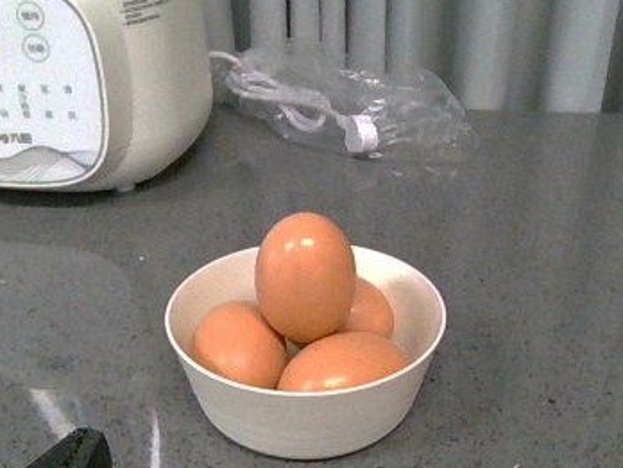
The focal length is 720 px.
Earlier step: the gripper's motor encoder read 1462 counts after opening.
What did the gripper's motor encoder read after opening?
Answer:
1462 counts
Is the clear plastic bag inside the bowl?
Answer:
No, it's behind it
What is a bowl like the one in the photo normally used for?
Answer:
It is normally used for holding or serving food.
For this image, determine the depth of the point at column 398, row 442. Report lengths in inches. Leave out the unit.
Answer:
11.5
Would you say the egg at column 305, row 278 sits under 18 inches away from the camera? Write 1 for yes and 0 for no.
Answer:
1
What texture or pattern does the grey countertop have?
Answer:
Fine dark speckles
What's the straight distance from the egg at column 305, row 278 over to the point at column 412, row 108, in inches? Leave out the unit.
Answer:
13.3
